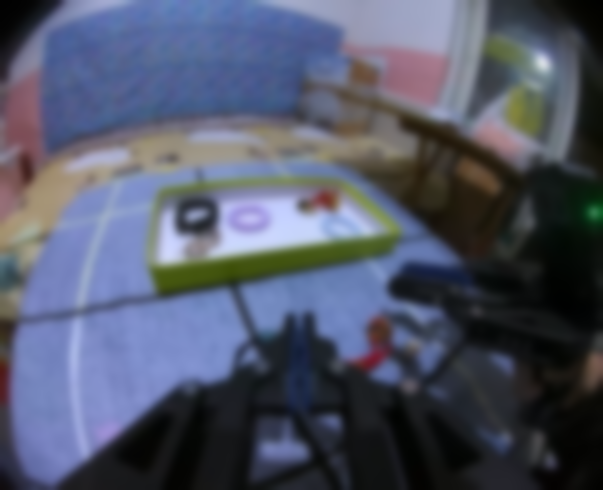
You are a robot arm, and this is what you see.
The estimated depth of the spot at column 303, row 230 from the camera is 285 millimeters.
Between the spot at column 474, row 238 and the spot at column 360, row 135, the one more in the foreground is the spot at column 474, row 238.
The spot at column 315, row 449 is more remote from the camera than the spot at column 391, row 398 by 43 millimeters.
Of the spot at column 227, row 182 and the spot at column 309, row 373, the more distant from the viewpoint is the spot at column 227, row 182.
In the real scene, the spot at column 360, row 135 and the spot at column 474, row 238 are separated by 939 millimeters, point to point.
